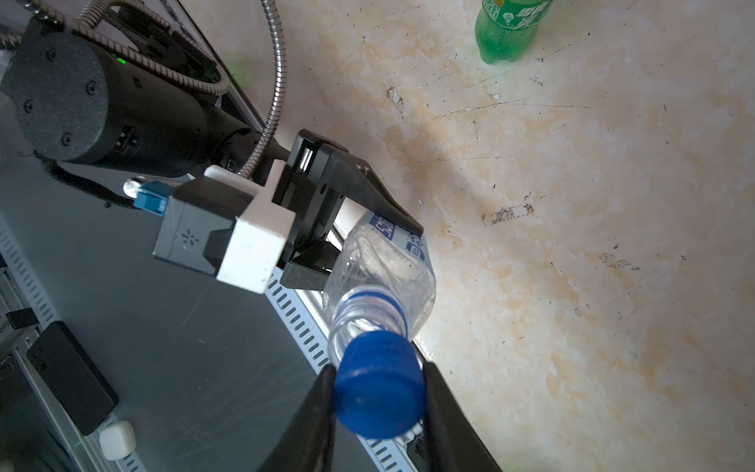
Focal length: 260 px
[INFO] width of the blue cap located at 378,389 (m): 0.03
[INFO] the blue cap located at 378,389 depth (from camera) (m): 0.08
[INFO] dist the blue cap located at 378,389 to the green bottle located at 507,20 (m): 0.29
